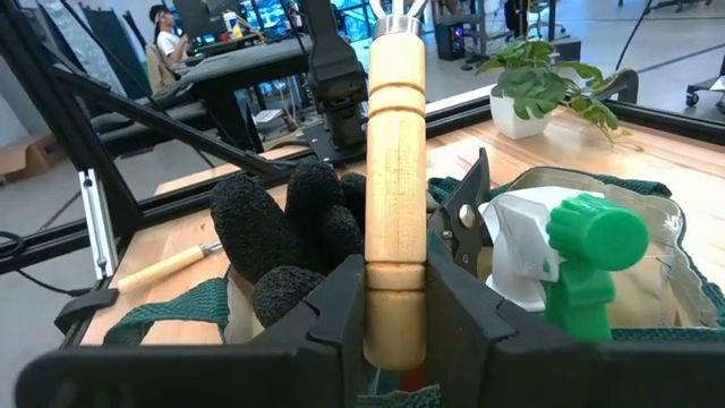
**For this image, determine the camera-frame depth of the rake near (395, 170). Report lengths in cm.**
10.4 cm.

